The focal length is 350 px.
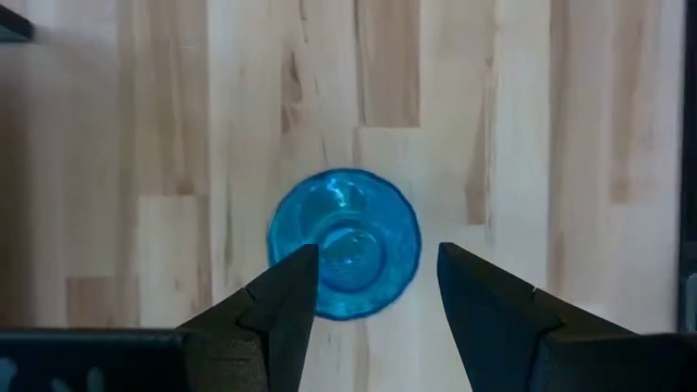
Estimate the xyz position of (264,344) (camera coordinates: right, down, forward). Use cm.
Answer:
(-1.4, 2.4, 5.7)

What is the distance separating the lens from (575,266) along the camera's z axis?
238mm

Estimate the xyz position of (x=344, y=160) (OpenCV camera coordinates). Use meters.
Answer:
(-0.004, -0.024, 0.224)

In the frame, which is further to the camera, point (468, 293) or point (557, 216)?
point (557, 216)

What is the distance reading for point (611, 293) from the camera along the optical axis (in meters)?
0.240

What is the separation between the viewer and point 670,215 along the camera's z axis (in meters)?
0.241

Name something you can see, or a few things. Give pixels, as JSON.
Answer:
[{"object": "blue vase", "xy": [344, 258]}]

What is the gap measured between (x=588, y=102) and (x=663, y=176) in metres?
0.075

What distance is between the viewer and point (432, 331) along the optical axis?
23.2 cm

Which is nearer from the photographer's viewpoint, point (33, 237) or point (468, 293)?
point (468, 293)

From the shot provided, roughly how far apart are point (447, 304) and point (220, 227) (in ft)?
0.535

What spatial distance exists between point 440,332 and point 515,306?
18.1 cm

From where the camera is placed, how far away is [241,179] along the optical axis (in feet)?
0.720

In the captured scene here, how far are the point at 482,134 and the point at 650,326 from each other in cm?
18.0

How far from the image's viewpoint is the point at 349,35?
8.72 inches

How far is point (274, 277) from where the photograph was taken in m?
0.080

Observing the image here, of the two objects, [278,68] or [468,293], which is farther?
[278,68]

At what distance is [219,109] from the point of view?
0.217 meters
